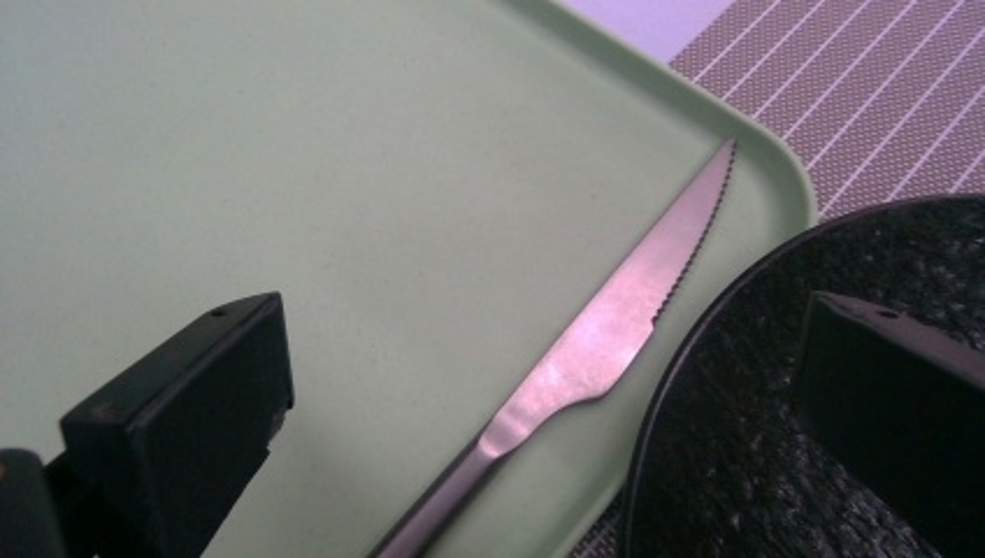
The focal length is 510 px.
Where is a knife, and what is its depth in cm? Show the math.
Location: (605, 338)
Endpoints: (550, 345), (605, 391)
Size in pixels = √((605 - 550)² + (391 - 345)²) = 72 px
Actual size ≈ 2.1 cm
Distance = focal length × actual size / size in pixels = 510 × 2.1 / 72 = 14.9 cm
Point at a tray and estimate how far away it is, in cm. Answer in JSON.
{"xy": [291, 152], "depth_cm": 18.5}
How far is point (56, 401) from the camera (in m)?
0.158
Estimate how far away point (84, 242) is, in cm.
17.8
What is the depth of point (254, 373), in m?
0.078
